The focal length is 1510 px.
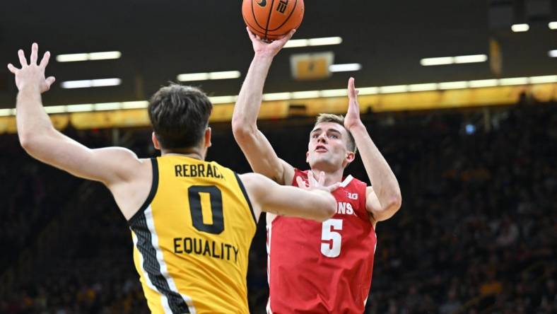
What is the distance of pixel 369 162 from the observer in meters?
9.62

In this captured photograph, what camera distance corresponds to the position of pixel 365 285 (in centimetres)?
974

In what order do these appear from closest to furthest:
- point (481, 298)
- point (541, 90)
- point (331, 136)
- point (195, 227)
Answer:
point (195, 227) < point (331, 136) < point (481, 298) < point (541, 90)

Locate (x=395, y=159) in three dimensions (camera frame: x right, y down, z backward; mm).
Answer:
(3294, 70, -42446)

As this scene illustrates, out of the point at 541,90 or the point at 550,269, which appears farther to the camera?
the point at 541,90

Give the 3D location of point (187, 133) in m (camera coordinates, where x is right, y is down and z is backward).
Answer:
(-0.37, -0.10, -6.11)

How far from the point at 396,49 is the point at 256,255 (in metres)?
7.11

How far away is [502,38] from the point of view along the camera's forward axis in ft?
125

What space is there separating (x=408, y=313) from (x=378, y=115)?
1957cm

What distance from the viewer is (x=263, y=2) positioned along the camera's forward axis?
10.0m

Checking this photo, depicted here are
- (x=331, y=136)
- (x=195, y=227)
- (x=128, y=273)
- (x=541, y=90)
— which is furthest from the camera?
(x=541, y=90)

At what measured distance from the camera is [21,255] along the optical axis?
1525 inches

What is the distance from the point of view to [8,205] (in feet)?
136

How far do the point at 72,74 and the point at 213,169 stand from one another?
35.1m

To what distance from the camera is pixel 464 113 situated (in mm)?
48153

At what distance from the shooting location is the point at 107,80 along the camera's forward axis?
42664mm

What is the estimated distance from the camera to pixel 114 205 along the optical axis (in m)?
42.3

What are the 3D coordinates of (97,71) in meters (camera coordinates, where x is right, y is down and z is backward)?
(-4.89, -2.30, -40.63)

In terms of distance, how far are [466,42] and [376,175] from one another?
29153 millimetres

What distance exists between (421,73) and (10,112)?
13382 mm

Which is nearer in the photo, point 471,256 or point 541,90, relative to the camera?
point 471,256

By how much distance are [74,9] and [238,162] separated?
518 inches

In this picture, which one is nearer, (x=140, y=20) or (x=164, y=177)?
(x=164, y=177)
